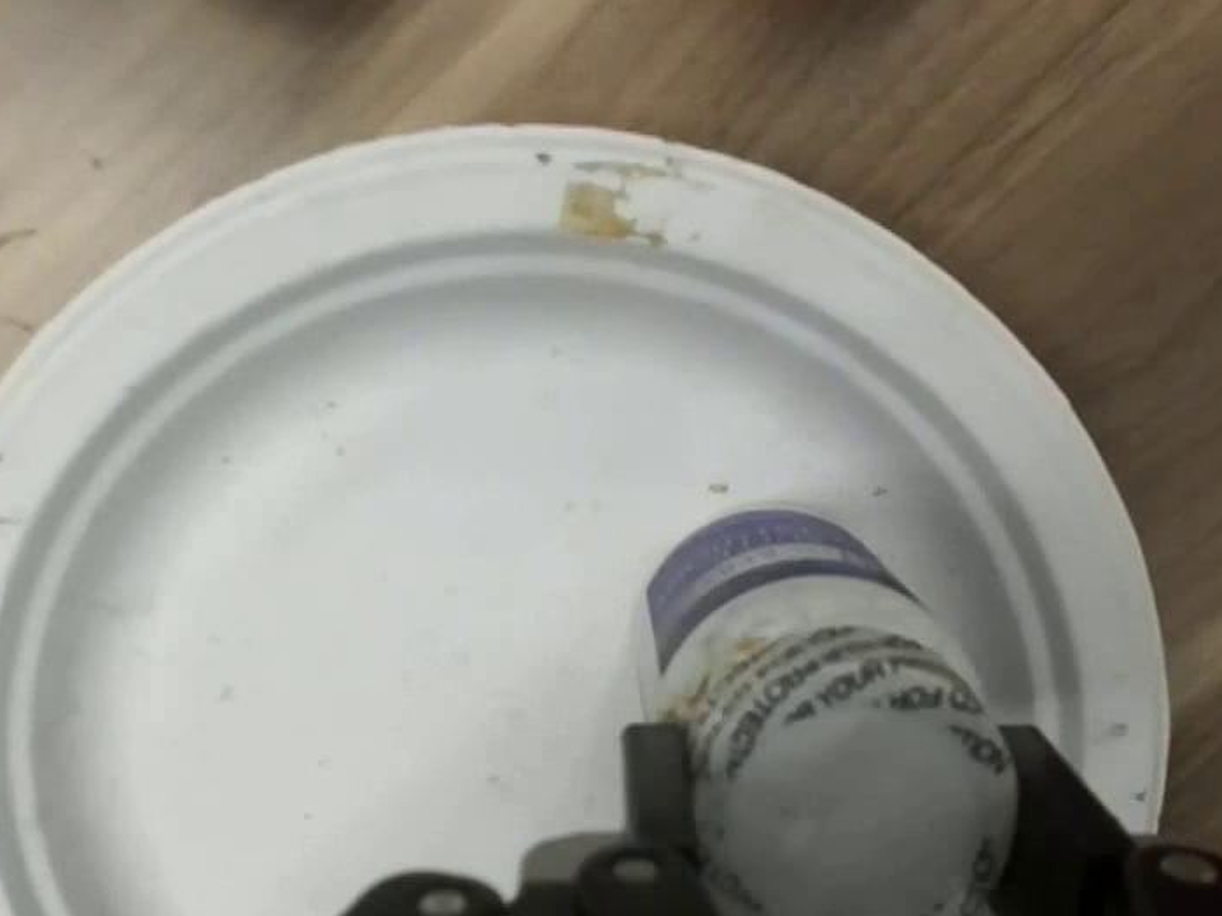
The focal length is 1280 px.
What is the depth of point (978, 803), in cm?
15.0
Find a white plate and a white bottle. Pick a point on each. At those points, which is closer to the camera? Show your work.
White plate: at (338, 464), depth ≈ 21.9 cm
White bottle: at (803, 665), depth ≈ 15.4 cm
Compare the depths: 15.4 < 21.9
Closer: white bottle
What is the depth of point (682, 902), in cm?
12.1
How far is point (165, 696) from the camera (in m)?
0.230
